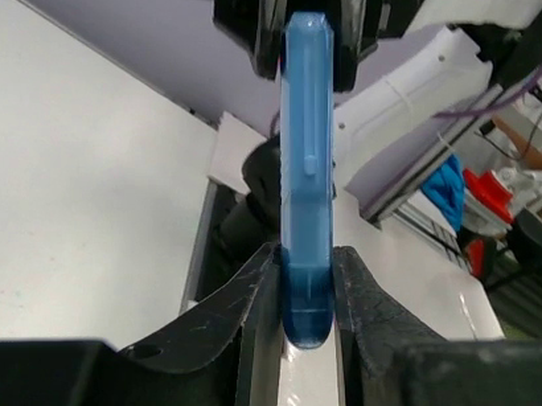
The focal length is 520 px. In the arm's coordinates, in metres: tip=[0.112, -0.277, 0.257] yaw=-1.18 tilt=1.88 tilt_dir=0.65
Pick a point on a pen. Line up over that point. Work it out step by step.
Pen: at (306, 150)
Going straight down, the gripper lands: below the picture
Gap right in the picture ≈ -0.023 m
Gap up in the picture ≈ -0.012 m (measured parallel to the ground, though from here the point appears above the landing spot)
Picture right, in the arm's axes = (cos(yaw), sin(yaw)) = (cos(-1.18), sin(-1.18)) = (0.381, -0.925)
Picture up, in the arm's axes = (-sin(yaw), cos(yaw)) = (0.925, 0.381)
Move = gap right * picture right + gap up * picture up = -0.023 * (0.381, -0.925) + (-0.012) * (0.925, 0.381) = (-0.020, 0.017) m
Goal = tip + move = (0.112, -0.277) + (-0.020, 0.017) = (0.092, -0.260) m
Distance to move = sqrt((-0.020)^2 + 0.017^2) = 0.026 m
Lined up before the move (within 0.02 m)? 0.026 >= 0.02, so no
